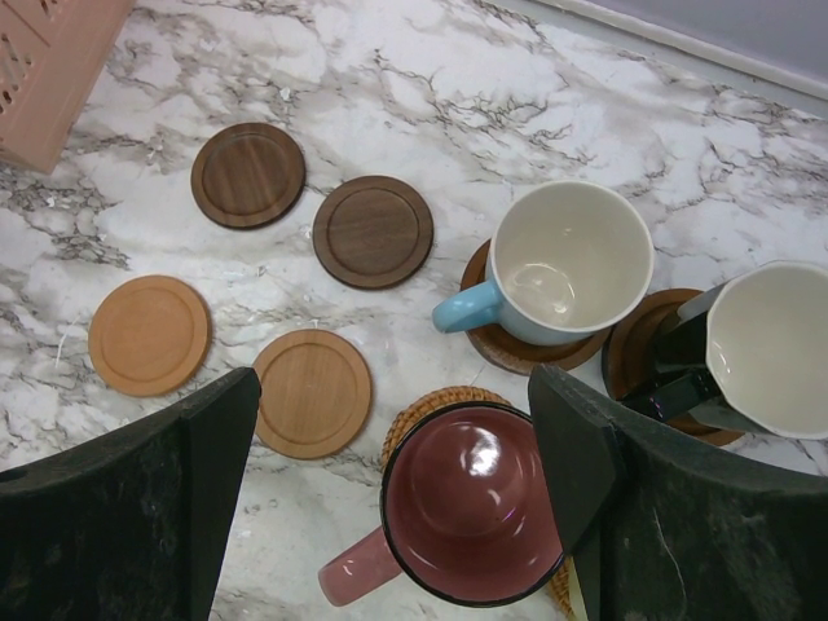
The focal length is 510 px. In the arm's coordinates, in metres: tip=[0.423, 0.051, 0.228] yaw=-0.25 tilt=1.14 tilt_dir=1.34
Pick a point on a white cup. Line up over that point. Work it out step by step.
White cup: at (776, 349)
Where the gripper would land: (415, 416)
Offset right in the picture ≈ 0.191 m
Offset up in the picture ≈ 0.026 m
Picture right, in the arm's axes = (cos(yaw), sin(yaw)) = (cos(-0.25), sin(-0.25)) = (0.969, -0.247)
Picture up, in the arm's axes = (-sin(yaw), cos(yaw)) = (0.247, 0.969)
Move = offset right · picture right + offset up · picture up = 0.191 · (0.969, -0.247) + 0.026 · (0.247, 0.969) = (0.192, -0.022) m
Goal = tip + move = (0.423, 0.051) + (0.192, -0.022) = (0.615, 0.029) m
Distance to move = √(0.192² + (-0.022)²) = 0.193 m
Lined up before moving (within 0.02 m)? 0.193 ≥ 0.02, so no
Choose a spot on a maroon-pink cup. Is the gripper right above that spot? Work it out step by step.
Maroon-pink cup: at (472, 518)
Where the gripper would land: (415, 416)
Offset right in the picture ≈ 0.036 m
Offset up in the picture ≈ -0.065 m
Picture right, in the arm's axes = (cos(yaw), sin(yaw)) = (cos(-0.25), sin(-0.25)) = (0.969, -0.247)
Picture up, in the arm's axes = (-sin(yaw), cos(yaw)) = (0.247, 0.969)
Move = offset right · picture right + offset up · picture up = 0.036 · (0.969, -0.247) + (-0.065) · (0.247, 0.969) = (0.019, -0.072) m
Goal = tip + move = (0.423, 0.051) + (0.019, -0.072) = (0.442, -0.021) m
Distance to move = √(0.019² + (-0.072)²) = 0.074 m
Lined up (within 0.02 m)? 0.074 ≥ 0.02, so no
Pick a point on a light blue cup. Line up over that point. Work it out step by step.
Light blue cup: at (569, 265)
Where the gripper would land: (415, 416)
Offset right in the picture ≈ 0.105 m
Offset up in the picture ≈ 0.097 m
Picture right, in the arm's axes = (cos(yaw), sin(yaw)) = (cos(-0.25), sin(-0.25)) = (0.969, -0.247)
Picture up, in the arm's axes = (-sin(yaw), cos(yaw)) = (0.247, 0.969)
Move = offset right · picture right + offset up · picture up = 0.105 · (0.969, -0.247) + 0.097 · (0.247, 0.969) = (0.126, 0.068) m
Goal = tip + move = (0.423, 0.051) + (0.126, 0.068) = (0.549, 0.119) m
Distance to move = √(0.126² + 0.068²) = 0.143 m
Lined up before moving (within 0.02 m)? 0.143 ≥ 0.02, so no
